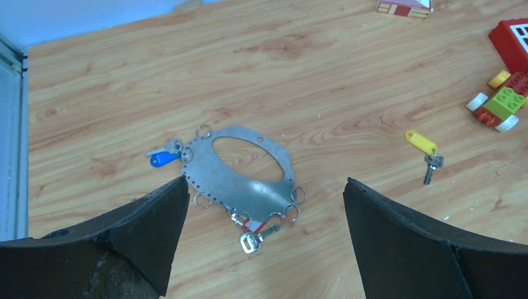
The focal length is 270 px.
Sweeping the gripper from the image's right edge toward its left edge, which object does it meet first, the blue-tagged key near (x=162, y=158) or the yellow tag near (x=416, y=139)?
the yellow tag
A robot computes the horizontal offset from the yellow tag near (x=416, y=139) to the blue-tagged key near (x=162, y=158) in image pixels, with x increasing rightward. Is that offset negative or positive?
negative
